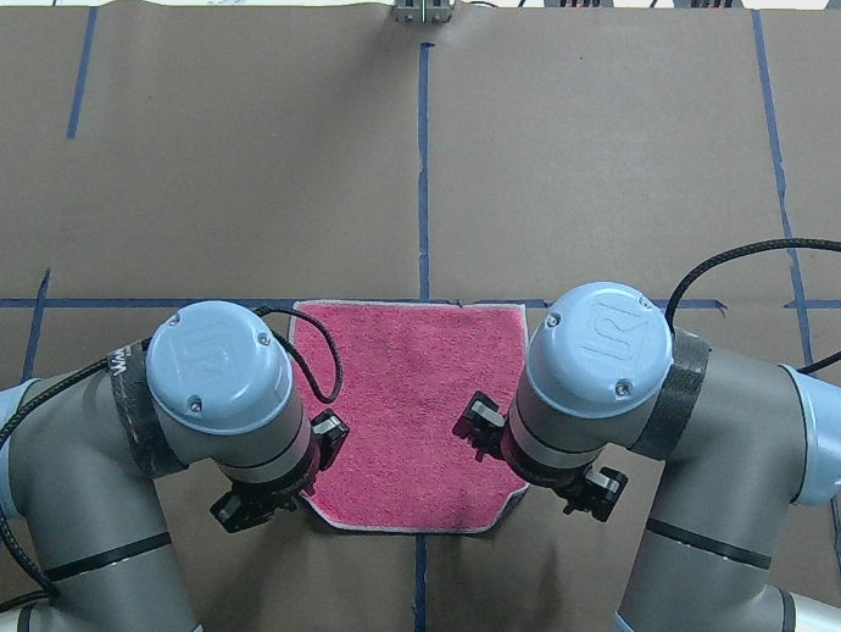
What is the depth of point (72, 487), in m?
0.487
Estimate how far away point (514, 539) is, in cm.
81.3
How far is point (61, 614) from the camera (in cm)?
48.9
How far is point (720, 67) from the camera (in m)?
1.014
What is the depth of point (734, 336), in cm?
89.0
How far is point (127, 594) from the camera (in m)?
0.490
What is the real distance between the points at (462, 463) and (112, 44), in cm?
65.7
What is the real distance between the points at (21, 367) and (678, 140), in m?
0.753
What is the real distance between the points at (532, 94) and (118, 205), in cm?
48.4
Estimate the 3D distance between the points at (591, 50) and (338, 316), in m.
0.458
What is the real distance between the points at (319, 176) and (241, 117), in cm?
12.4
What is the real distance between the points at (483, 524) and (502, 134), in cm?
45.4
